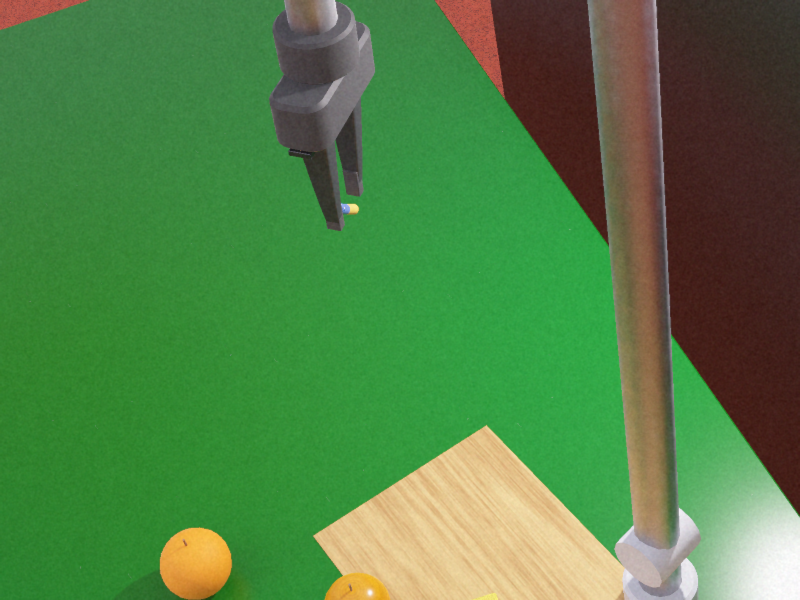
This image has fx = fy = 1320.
what is distance of the surface at (232, 557) to the camera -> About 142 cm
Which is closer: the surface at (692, 566), the surface at (513, 70)? -> The surface at (692, 566)
What's the camera's distance to the surface at (637, 545)? -> About 120 cm
distance the surface at (366, 204) and the surface at (681, 471) -> About 61 cm
Who is nearer to the camera, the surface at (681, 471) or the surface at (673, 209)? -> The surface at (681, 471)
The surface at (366, 204) closer than 400 cm to the lens? Write 1 for yes and 0 for no. -> 1
